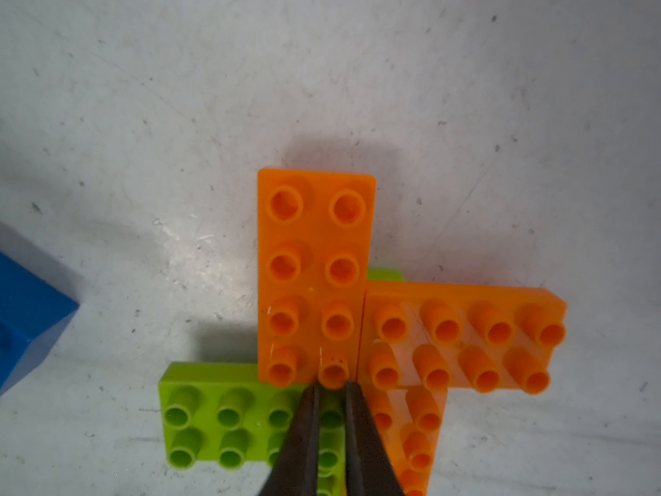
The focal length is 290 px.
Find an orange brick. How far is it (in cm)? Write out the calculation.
Pixel: (314, 208)
Edges: (309, 382), (317, 172)
Span in the image = √((317 − 309)² + (382 − 172)²) = 210 px
Physical span ≈ 6.1 cm
Depth = focal length × physical span ÷ span in the image = 290 × 6.1 ÷ 210 = 8.4 cm
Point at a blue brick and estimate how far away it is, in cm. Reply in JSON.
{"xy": [0, 316], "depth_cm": 8.4}
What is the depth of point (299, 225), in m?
0.078
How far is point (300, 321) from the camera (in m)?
0.086
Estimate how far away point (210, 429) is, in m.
0.096
